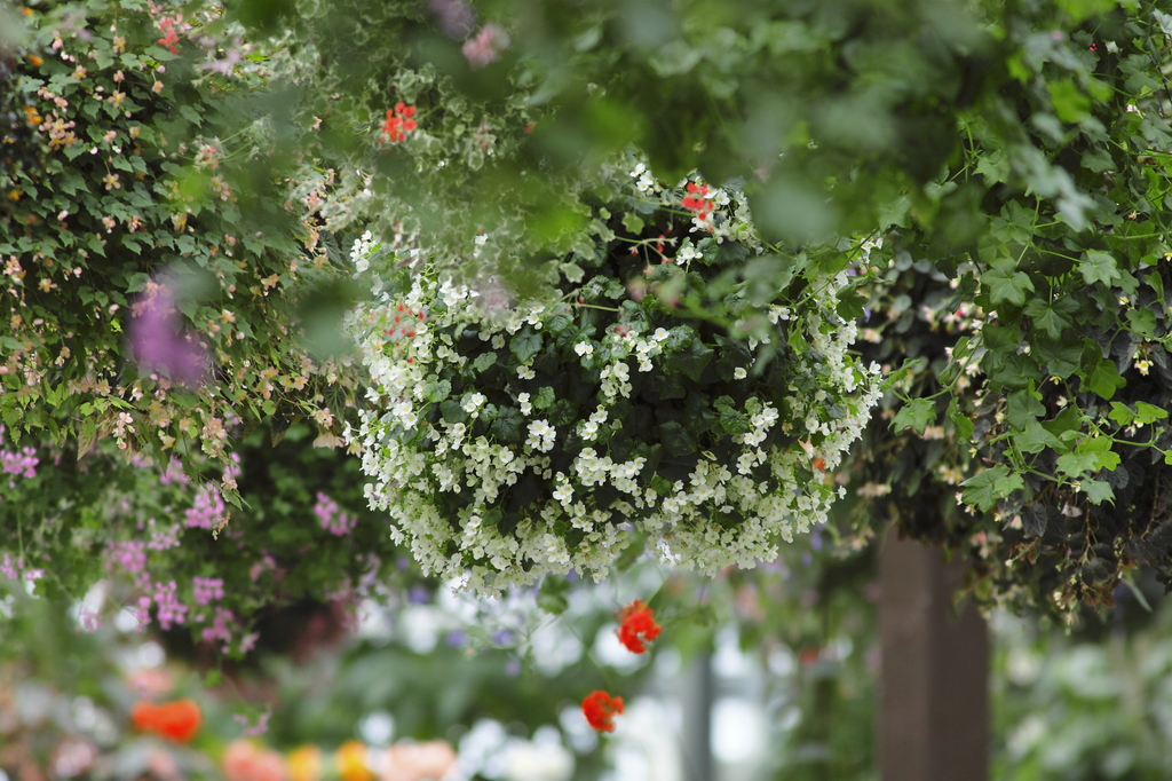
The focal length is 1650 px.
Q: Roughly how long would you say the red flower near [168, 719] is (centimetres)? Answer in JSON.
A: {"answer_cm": 11}
